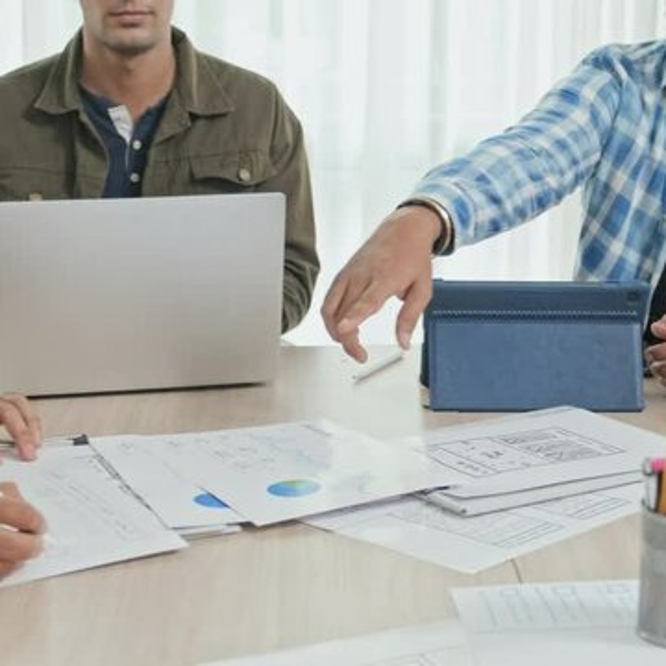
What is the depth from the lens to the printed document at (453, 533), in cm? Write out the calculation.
Edges: (306, 523), (639, 504)
Real span parallel to the image plane ≈ 30.4 cm
Apparent span = √((639 - 306)² + (523 - 504)²) = 334 px
Focal length ≈ 1330 px
Depth = focal length × real span / apparent span = 1330 × 30.4 / 334 = 121.1 cm
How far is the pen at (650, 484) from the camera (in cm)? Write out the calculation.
Edges: (653, 457), (649, 509)
Real span parallel to the image plane ≈ 3.7 cm
Apparent span = √((653 - 649)² + (509 - 457)²) = 52 px
Depth = focal length × real span / apparent span = 1330 × 3.7 / 52 = 94.6 cm
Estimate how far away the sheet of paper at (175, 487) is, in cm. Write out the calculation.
Edges: (91, 438), (245, 522)
Real span parallel to the image plane ≈ 17.3 cm
Apparent span = √((245 - 91)² + (522 - 438)²) = 175 px
Depth = focal length × real span / apparent span = 1330 × 17.3 / 175 = 131.5 cm
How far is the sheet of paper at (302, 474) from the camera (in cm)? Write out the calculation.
Edges: (153, 448), (451, 482)
Real span parallel to the image plane ≈ 30.6 cm
Apparent span = √((451 - 153)² + (482 - 448)²) = 300 px
Depth = focal length × real span / apparent span = 1330 × 30.6 / 300 = 135.7 cm
